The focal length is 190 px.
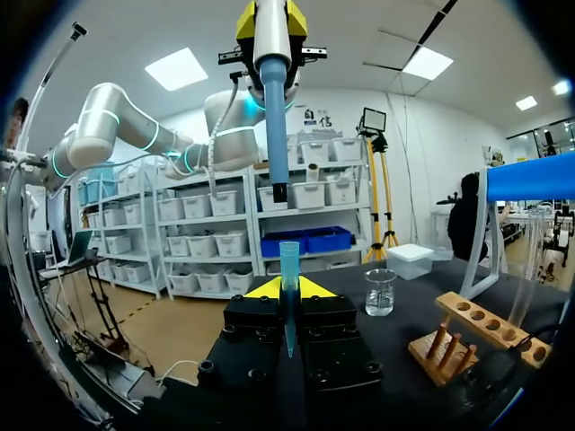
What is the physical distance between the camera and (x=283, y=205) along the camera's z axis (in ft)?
5.95

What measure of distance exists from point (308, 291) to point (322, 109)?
8.621 feet

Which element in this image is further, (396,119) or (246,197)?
(396,119)

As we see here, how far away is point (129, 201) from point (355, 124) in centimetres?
354.6

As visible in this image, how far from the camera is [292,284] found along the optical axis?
0.368ft

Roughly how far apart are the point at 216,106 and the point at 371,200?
1.65 meters

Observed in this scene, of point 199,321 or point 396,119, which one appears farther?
point 396,119

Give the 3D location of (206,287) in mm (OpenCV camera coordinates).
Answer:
(-935, 860, 1815)

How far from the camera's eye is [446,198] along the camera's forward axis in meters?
2.25

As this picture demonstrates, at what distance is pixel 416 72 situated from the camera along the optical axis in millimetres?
1615

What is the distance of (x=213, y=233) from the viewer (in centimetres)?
206.5

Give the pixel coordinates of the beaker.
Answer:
[381, 293]

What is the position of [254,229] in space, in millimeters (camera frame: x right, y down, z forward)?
(-344, 186, 1768)

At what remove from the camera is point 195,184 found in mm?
2021

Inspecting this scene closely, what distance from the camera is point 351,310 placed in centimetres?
8.1

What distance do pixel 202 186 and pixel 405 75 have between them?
317.9 cm

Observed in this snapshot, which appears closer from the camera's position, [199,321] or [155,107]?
[199,321]

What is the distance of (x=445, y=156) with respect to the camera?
225.8cm
